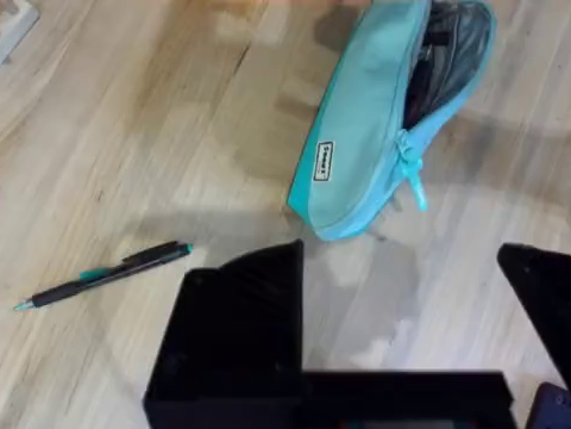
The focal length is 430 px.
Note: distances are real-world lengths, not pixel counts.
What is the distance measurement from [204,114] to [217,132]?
0.02 metres

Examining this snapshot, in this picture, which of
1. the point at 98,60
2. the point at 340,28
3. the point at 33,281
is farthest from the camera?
the point at 340,28

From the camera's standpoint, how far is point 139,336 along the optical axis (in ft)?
1.21

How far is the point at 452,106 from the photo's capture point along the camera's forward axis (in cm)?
32.8

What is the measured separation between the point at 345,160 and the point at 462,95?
0.336ft

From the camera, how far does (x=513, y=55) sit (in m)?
0.43

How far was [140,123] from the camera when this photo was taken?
38.7 centimetres

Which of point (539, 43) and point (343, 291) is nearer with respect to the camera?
point (343, 291)

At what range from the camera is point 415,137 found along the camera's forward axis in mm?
319

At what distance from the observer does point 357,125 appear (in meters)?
0.34

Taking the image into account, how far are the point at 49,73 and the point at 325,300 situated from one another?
311mm

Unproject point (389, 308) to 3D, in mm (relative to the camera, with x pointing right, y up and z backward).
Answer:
(95, -85, -390)

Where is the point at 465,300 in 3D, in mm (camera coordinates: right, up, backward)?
(169, -81, -398)

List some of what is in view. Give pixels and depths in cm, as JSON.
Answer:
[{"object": "pen", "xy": [106, 277], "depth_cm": 36.3}, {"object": "bag", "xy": [387, 114], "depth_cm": 31.9}]

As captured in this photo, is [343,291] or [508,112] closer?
[343,291]

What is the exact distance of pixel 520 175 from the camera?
417 millimetres

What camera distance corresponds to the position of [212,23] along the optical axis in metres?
0.40

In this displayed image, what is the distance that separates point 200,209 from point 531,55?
364 millimetres
